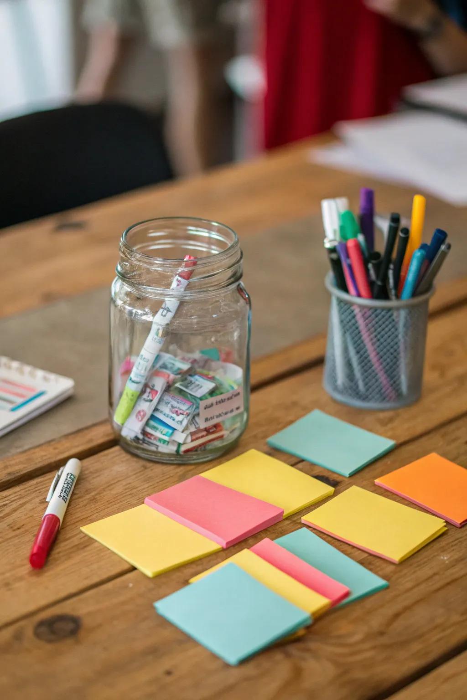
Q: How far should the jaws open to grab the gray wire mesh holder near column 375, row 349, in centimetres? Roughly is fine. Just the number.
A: 8
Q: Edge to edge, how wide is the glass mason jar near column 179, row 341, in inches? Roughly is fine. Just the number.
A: 4
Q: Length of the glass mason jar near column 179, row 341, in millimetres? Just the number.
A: 176
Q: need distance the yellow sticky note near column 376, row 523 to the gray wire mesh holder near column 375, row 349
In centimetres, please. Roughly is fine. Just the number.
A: 17
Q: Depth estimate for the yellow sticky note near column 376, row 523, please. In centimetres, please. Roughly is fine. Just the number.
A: 86
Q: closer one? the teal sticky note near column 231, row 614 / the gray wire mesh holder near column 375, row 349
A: teal sticky note
